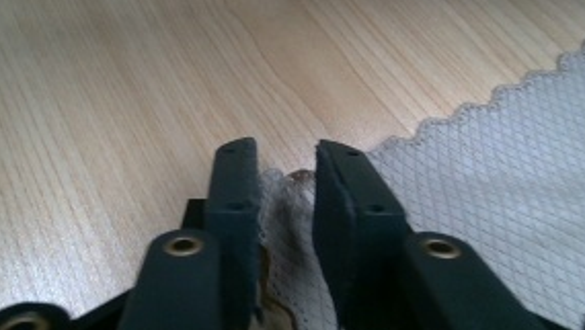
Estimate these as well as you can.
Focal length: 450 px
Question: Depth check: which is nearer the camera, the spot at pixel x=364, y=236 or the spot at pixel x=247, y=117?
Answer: the spot at pixel x=364, y=236

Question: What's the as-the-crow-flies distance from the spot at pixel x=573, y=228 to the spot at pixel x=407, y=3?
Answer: 8.5cm

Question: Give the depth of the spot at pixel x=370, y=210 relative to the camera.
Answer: 7.5cm

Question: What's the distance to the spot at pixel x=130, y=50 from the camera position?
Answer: 13.2cm

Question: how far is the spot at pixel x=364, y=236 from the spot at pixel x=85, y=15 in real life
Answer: 11.6cm

